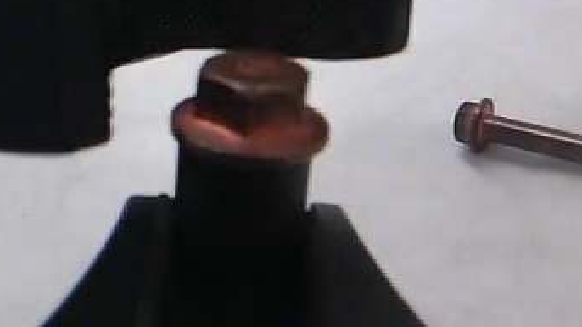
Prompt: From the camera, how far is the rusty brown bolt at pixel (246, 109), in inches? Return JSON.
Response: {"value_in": 3.9}

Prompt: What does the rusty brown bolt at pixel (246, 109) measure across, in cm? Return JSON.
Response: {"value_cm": 1.6}

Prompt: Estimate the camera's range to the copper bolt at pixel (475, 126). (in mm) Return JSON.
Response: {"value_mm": 288}

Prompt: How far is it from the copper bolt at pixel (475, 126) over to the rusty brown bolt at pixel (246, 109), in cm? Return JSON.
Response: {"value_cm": 20.6}

